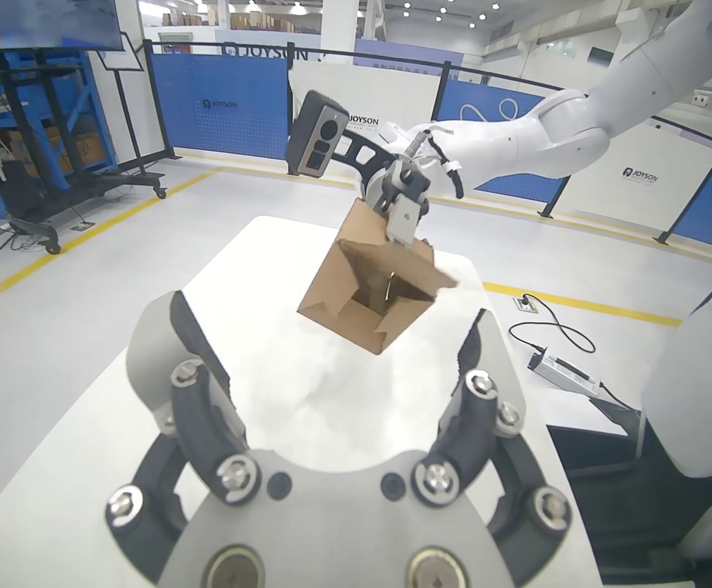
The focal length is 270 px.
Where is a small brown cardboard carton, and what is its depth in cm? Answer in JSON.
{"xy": [374, 309], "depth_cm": 21.5}
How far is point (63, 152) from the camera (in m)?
1.946
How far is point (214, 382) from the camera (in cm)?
7.5
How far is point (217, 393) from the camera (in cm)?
7.4
